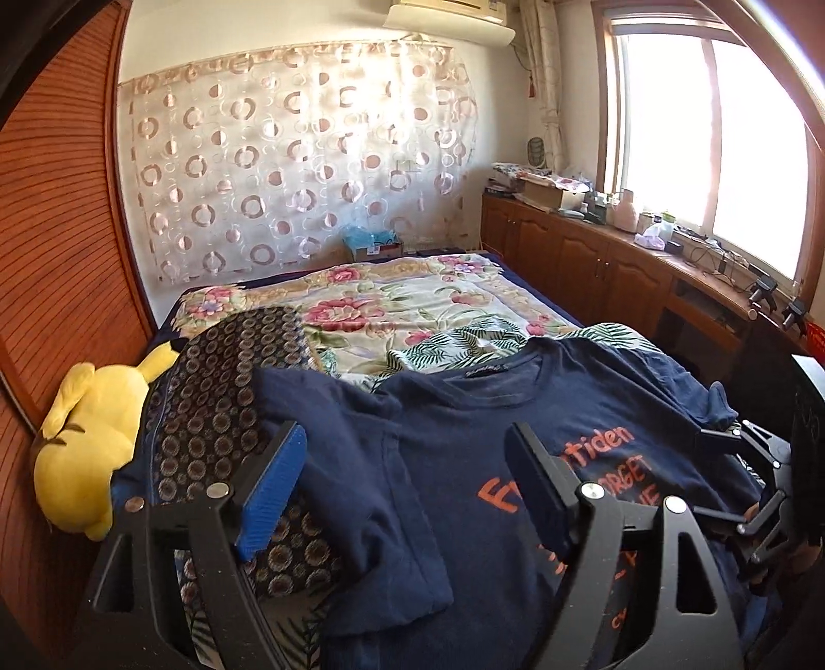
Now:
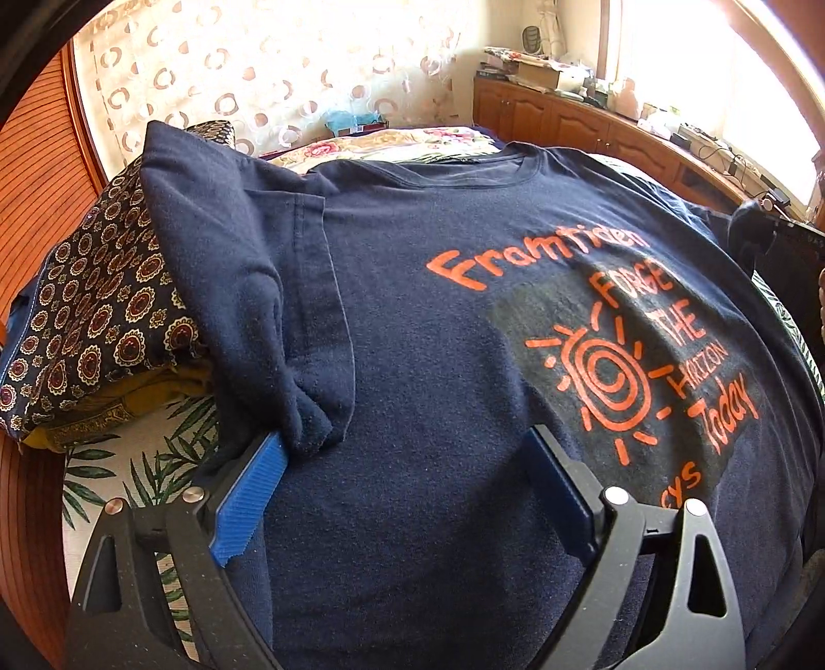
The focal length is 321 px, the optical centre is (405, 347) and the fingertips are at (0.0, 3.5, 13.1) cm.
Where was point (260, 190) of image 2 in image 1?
[350, 412]
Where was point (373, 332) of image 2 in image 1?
[449, 547]
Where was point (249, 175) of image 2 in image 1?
[339, 398]
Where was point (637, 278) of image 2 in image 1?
[618, 478]
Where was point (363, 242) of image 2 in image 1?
[430, 469]
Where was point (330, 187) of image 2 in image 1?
[398, 405]
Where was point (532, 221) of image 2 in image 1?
[548, 441]
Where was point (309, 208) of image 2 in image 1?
[389, 435]
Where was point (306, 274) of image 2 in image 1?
[399, 501]
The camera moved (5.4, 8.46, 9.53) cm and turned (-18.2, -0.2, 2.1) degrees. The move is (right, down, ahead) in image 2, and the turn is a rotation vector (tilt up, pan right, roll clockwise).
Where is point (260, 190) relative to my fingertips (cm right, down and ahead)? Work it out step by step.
In image 1: (350, 412)
Lens distortion: too large to triangulate
Depth ≈ 19.2 cm
Right of the camera ≈ -10.4 cm
Down from the camera ≈ -11.2 cm
From the fingertips = (right, down, depth) - fingertips = (-10.4, -11.2, 19.2) - (0.0, 3.5, 13.1) = (-10.4, -14.7, 6.1) cm
Between the fingers? no
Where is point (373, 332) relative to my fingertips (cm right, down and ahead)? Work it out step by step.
In image 1: (449, 547)
Lens distortion: too large to triangulate
Depth ≈ 14.8 cm
Right of the camera = (x - centre x) × depth / focal length = (373 - 405) × 14.8 / 321 = -1.5 cm
Down from the camera = (y - centre y) × depth / focal length = (332 - 347) × 14.8 / 321 = -0.7 cm
From the fingertips = (right, down, depth) - fingertips = (-1.5, -0.7, 14.8) - (0.0, 3.5, 13.1) = (-1.5, -4.2, 1.7) cm
Between the fingers? no
